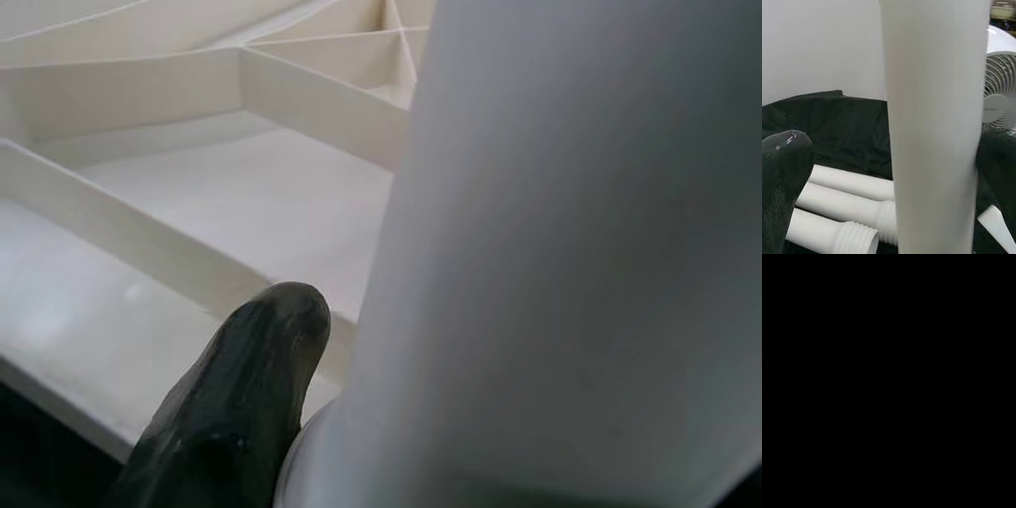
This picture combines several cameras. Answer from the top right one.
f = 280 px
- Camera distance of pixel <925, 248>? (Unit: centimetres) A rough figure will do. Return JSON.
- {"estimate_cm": 10}
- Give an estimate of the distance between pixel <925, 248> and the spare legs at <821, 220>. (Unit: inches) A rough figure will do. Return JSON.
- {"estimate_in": 8}
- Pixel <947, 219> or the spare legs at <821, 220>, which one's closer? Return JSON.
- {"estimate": "pixel <947, 219>"}
